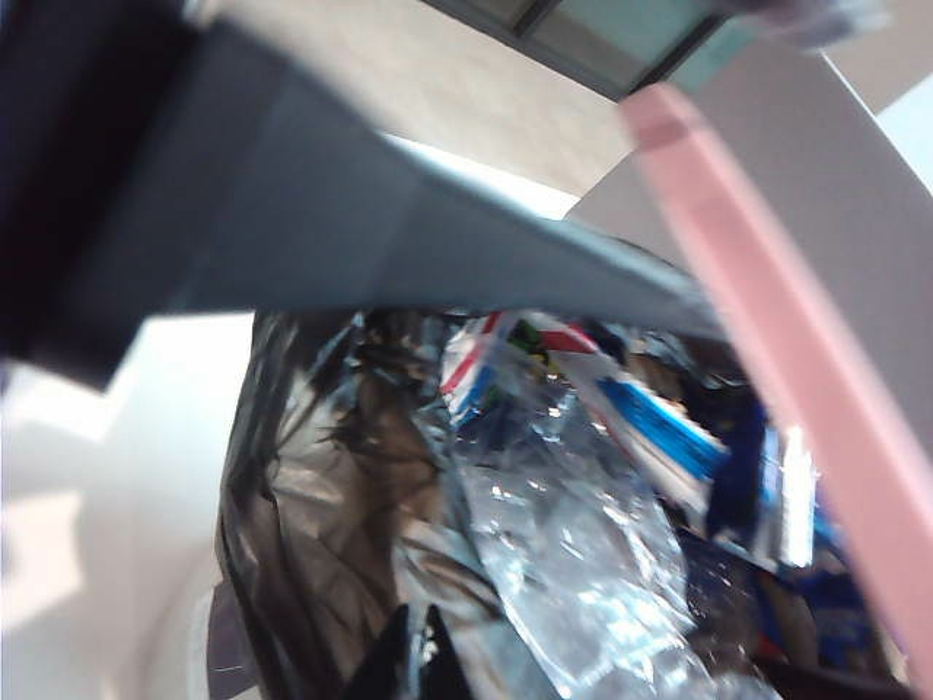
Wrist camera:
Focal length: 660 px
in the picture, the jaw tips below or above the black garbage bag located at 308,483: below
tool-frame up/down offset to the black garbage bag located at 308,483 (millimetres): down by 21
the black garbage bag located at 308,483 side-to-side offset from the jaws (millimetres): left by 29
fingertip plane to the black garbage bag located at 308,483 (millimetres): 48
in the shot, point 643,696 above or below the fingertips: below
